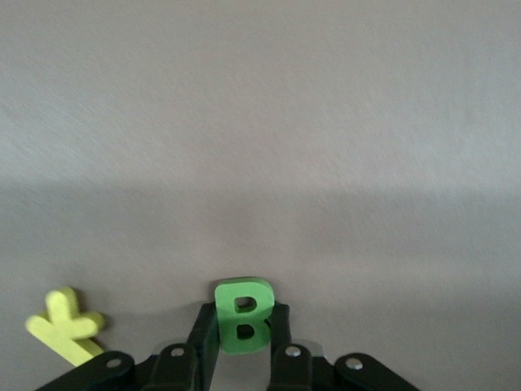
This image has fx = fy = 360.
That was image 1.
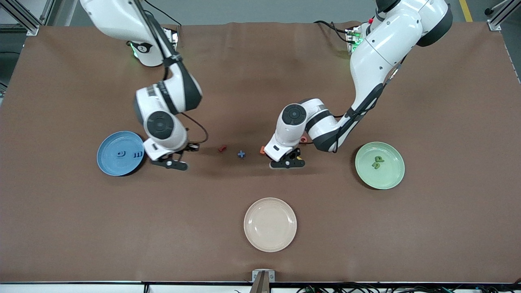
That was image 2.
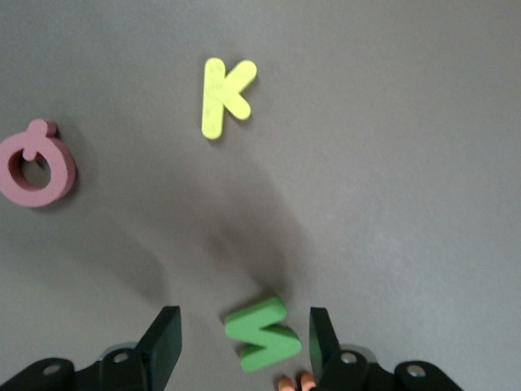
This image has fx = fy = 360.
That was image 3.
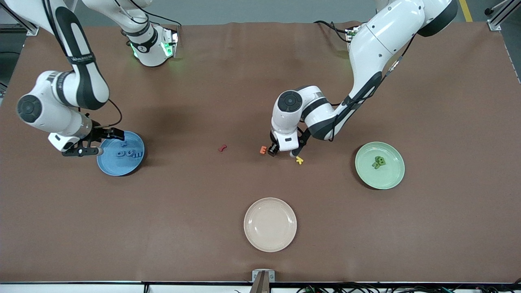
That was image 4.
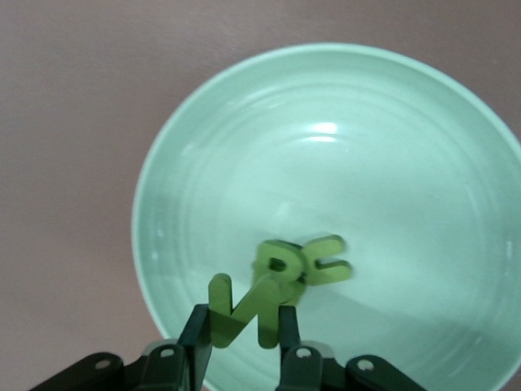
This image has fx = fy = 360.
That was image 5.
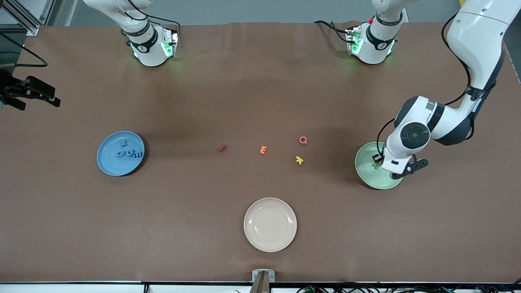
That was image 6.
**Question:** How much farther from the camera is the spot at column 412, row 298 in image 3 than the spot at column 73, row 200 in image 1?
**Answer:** 2.4 cm

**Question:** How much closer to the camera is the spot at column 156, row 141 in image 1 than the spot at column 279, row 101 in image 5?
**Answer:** 2.4 cm

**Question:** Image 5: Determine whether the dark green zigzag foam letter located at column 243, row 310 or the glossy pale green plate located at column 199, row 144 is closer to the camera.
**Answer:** the dark green zigzag foam letter

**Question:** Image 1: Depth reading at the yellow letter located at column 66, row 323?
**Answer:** about 14.9 cm

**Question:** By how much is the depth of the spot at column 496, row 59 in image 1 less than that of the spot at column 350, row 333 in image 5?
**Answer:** 3.4 cm

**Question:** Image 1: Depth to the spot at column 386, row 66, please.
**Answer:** about 15.8 cm

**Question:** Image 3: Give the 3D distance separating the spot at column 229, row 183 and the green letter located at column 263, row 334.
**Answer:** about 7.4 cm

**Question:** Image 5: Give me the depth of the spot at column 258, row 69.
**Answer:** about 16.6 cm

